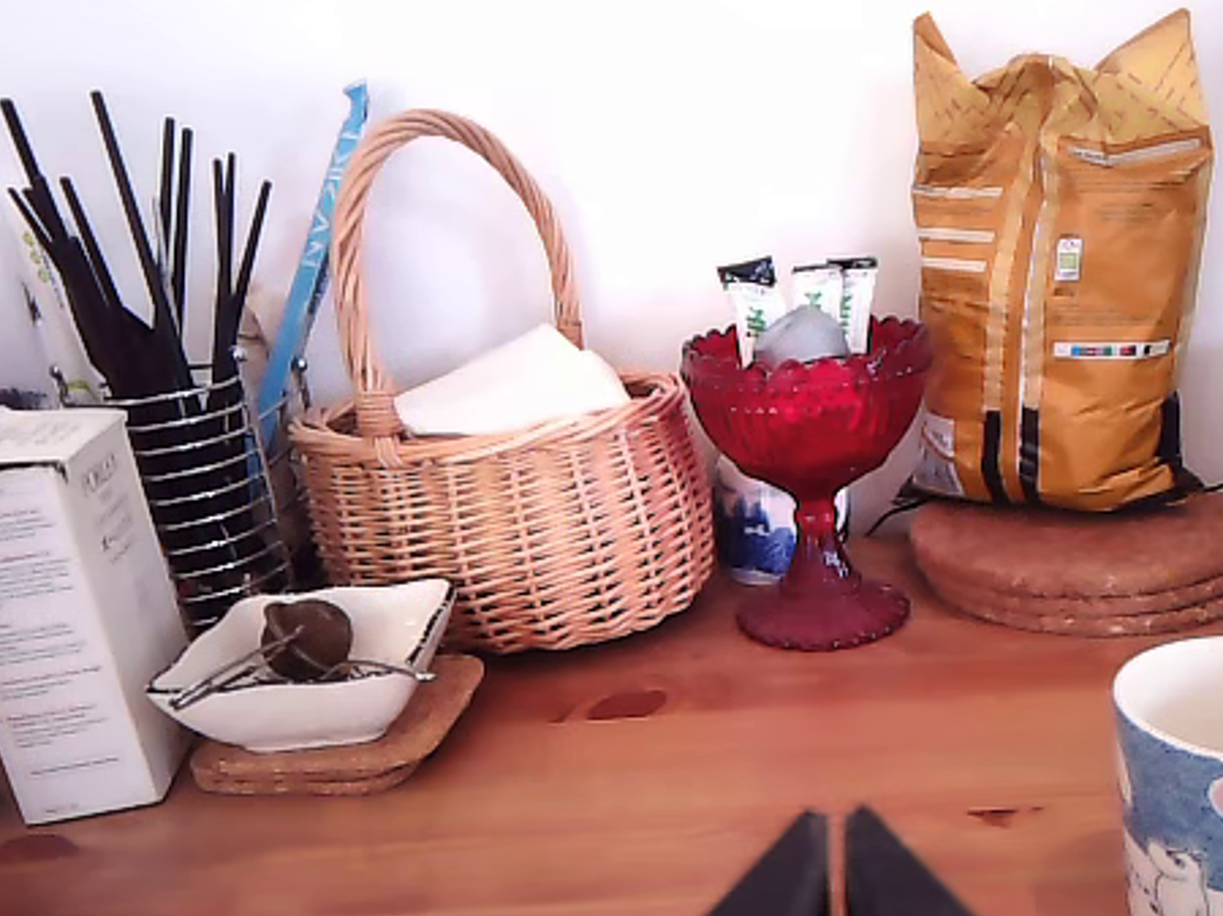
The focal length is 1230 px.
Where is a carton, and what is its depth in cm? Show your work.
Location: (66, 607)
Edge pixels: (5, 412), (120, 809)
Span in the image = sqrt((120 - 5)^2 + (809 - 412)^2) = 413 px
Real span: about 16.8 cm
Depth = focal length * real span / span in the image = 1230 * 16.8 / 413 = 50.0 cm
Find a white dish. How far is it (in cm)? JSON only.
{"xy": [303, 667], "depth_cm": 51.6}
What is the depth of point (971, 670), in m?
0.575
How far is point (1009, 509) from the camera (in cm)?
69.5
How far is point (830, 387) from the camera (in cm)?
56.5
